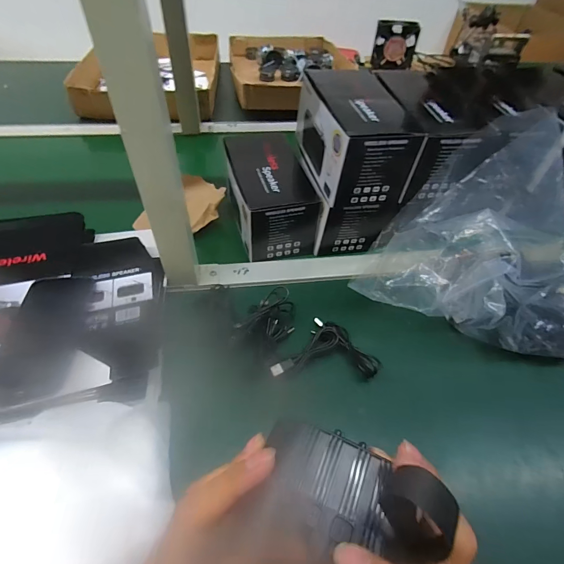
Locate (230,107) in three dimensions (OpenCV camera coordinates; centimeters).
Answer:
(-15.7, -53.8, 108.2)

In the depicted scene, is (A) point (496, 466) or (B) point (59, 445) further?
(A) point (496, 466)

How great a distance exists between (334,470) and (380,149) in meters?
0.36

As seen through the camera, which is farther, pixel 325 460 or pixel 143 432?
pixel 143 432

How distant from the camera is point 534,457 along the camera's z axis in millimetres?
379

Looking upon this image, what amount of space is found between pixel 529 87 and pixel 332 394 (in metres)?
1.11

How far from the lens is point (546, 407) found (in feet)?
1.36

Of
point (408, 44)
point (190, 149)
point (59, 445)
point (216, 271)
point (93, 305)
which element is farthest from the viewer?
point (408, 44)

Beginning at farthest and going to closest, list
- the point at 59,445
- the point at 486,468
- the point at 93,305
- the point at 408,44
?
the point at 408,44, the point at 93,305, the point at 486,468, the point at 59,445

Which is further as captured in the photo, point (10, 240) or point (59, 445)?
point (10, 240)

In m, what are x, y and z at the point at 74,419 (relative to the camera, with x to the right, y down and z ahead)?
(-0.198, 0.132, 0.336)

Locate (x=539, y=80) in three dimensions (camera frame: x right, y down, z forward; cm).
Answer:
(71.6, -55.9, 97.7)

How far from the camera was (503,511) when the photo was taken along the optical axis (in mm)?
351

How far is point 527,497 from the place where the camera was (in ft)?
1.16

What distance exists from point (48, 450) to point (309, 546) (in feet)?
0.90

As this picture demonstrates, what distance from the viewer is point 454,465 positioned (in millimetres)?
370

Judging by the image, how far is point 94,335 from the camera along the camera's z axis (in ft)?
1.27

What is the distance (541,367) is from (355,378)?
0.808 feet

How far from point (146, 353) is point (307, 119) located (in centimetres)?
40.5

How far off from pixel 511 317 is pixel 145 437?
40.8cm

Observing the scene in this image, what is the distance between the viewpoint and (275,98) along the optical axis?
808 millimetres

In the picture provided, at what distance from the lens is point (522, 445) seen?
15.19 inches

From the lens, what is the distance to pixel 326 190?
1.612ft
